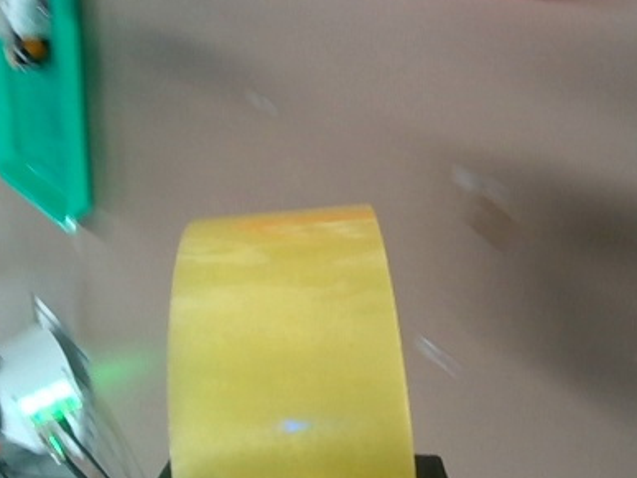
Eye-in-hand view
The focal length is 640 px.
Operator: At what distance from the camera does pixel [560, 327] appear? Roughly is fine.
Robot: 37 cm
Operator: Estimate the camera's range to pixel [316, 421]. Roughly is fine.
Robot: 12 cm
Operator: What's the depth to pixel [65, 406]? Roughly is fine.
Robot: 101 cm
Operator: hey which is further back, pixel [173, 342] or pixel [175, 218]
Robot: pixel [175, 218]
Operator: How much distance separates the camera from pixel [247, 94]? Roughly is fine.
Robot: 53 cm
